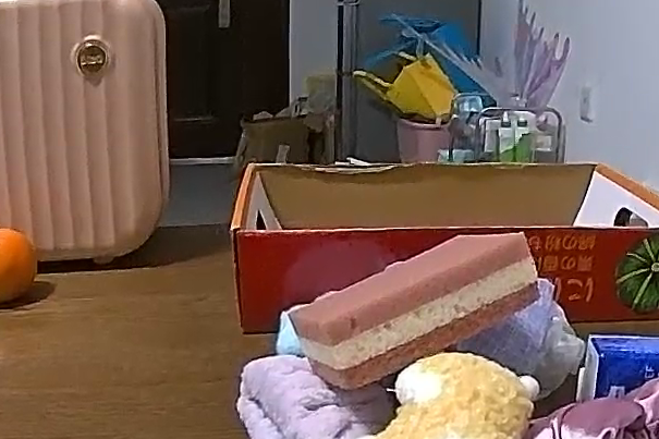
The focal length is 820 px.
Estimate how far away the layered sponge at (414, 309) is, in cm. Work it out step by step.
Actual size ≈ 10.7 cm
Edge pixels: (306, 357), (531, 258)
Apparent size = sqrt((531 - 306)^2 + (357 - 258)^2) = 246 px
Distance = focal length * actual size / apparent size = 820 * 10.7 / 246 = 35.7 cm
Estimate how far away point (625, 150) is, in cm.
184.8
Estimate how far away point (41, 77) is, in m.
0.58
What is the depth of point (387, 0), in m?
3.03
